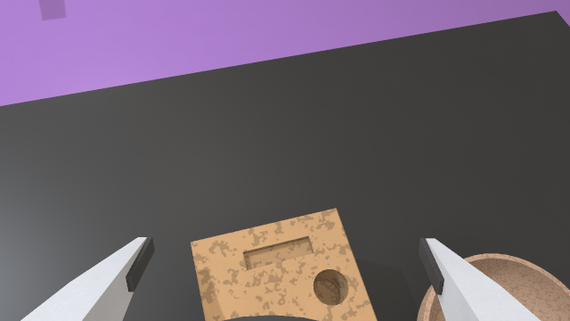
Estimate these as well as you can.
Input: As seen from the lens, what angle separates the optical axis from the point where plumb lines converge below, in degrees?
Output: 30
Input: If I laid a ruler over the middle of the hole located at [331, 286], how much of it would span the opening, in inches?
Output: 0.6
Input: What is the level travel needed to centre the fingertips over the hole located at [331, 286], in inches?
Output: 0.9
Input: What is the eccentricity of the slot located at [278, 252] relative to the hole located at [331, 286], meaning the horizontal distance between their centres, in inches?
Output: 1.1
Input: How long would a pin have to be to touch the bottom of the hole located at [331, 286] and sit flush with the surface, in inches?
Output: 0.8
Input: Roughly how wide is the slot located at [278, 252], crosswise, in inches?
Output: 0.3
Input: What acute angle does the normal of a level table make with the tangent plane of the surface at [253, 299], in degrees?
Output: 90
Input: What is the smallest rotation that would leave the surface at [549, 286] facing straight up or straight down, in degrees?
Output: 86
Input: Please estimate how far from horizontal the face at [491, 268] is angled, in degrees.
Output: 75
